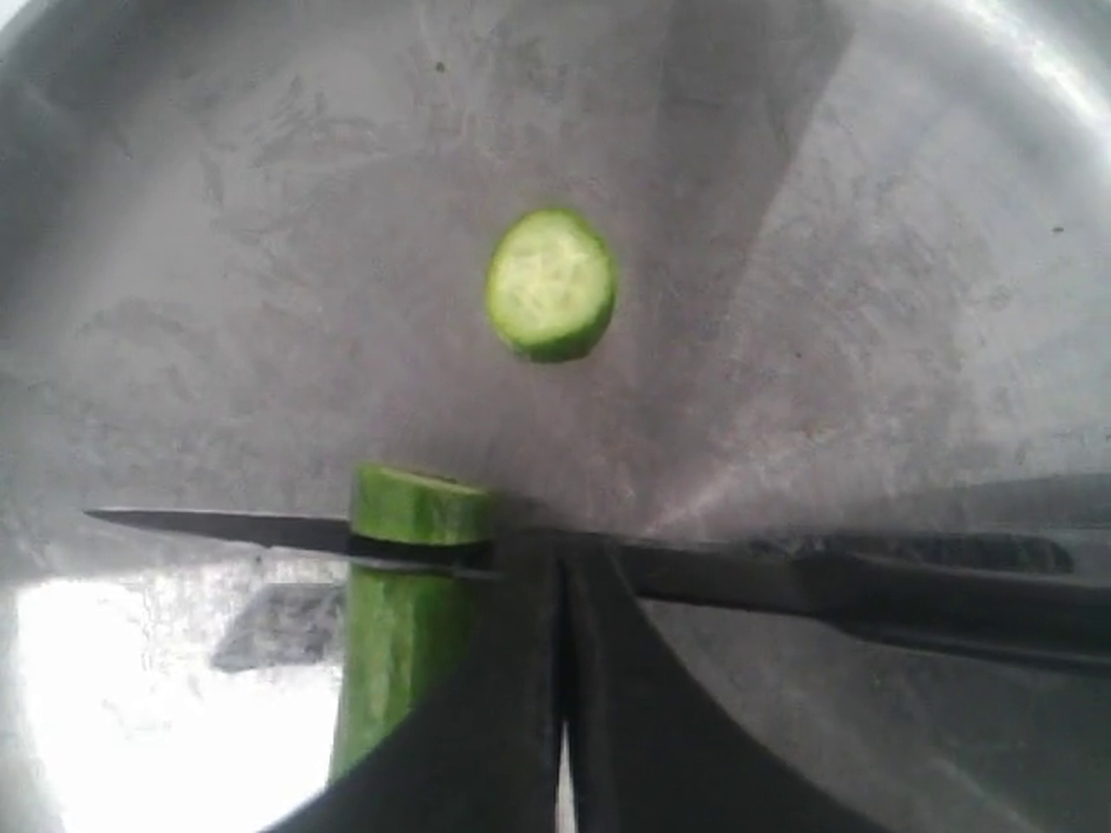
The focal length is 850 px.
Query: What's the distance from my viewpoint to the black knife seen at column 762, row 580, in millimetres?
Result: ~145 millimetres
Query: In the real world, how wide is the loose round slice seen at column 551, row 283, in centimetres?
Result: ~2.2 centimetres
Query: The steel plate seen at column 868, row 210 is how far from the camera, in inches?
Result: ~6.0 inches
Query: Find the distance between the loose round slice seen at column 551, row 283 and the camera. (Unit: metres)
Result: ~0.136 metres
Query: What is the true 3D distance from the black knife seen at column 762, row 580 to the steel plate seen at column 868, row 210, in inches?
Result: ~2.7 inches
